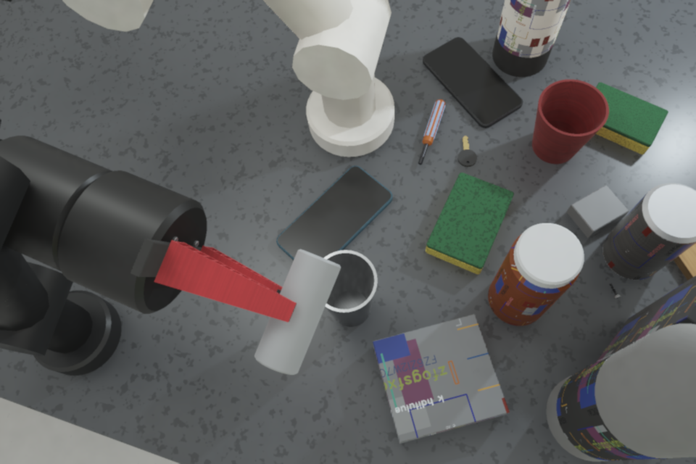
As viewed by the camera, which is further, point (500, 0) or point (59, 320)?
point (500, 0)

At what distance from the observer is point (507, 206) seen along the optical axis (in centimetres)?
67.2

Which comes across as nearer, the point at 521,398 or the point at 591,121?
the point at 521,398

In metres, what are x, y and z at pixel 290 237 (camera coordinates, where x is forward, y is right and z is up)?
(0.694, -0.071, -0.007)

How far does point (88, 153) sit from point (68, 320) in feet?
0.91

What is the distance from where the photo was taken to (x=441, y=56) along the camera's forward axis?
78.6 cm

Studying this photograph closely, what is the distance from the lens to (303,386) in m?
0.63

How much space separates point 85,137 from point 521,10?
1.966 ft

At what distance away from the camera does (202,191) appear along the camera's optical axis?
29.00 inches

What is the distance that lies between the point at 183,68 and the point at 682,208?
2.175 ft

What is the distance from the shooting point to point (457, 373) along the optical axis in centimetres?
59.6

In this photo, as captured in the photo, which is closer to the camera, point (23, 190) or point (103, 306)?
point (23, 190)

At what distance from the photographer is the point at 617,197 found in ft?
2.20

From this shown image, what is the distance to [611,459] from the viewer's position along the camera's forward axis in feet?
1.70

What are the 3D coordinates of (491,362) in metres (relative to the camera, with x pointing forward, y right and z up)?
(0.599, 0.153, -0.139)

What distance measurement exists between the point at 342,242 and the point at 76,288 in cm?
33.4

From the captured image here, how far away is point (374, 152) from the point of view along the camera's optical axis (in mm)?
742
